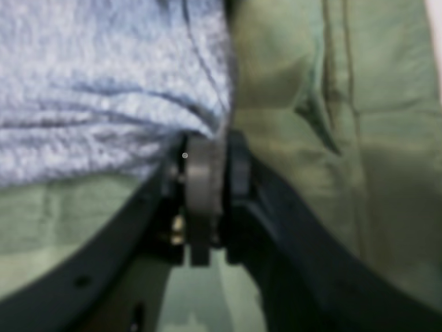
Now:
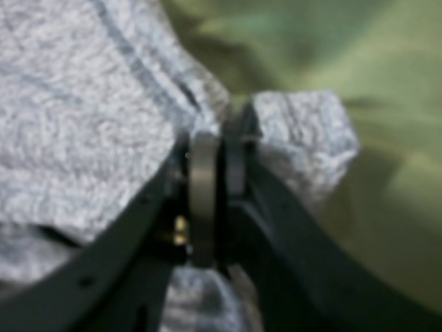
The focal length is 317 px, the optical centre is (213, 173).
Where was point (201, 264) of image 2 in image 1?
on the gripper
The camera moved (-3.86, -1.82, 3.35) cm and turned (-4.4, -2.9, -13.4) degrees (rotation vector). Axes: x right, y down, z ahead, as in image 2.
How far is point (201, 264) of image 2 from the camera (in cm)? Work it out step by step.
Same point in image 1: it moves with the camera, so can't triangulate
Depth by eye ≈ 10.0 cm
